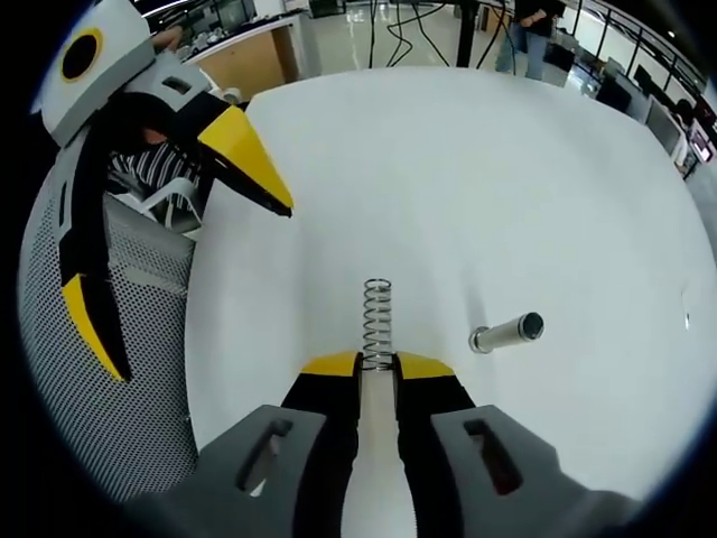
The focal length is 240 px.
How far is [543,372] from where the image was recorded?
110mm

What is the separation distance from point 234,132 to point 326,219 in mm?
107

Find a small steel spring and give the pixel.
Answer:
[378, 315]

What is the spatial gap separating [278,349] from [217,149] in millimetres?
116

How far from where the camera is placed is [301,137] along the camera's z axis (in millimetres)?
228

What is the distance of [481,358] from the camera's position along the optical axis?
0.12 meters

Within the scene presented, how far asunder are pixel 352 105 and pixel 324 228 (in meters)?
0.19

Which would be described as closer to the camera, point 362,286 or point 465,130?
point 362,286

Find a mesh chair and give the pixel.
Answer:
(154, 408)

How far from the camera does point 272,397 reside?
0.12 m

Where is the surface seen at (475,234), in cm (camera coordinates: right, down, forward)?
(7.8, -1.7, 16.0)

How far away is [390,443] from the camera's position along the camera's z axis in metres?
0.10

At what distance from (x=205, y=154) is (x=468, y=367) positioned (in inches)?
6.62

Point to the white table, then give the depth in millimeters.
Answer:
(471, 168), 191 millimeters

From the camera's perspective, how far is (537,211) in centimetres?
16.7

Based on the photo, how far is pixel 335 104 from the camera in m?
0.26

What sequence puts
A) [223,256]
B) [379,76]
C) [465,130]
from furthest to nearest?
[379,76]
[465,130]
[223,256]

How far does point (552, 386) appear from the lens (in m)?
0.10

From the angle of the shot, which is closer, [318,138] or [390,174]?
[390,174]

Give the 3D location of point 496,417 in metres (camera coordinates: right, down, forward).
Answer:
(0.039, 0.048, 0.052)
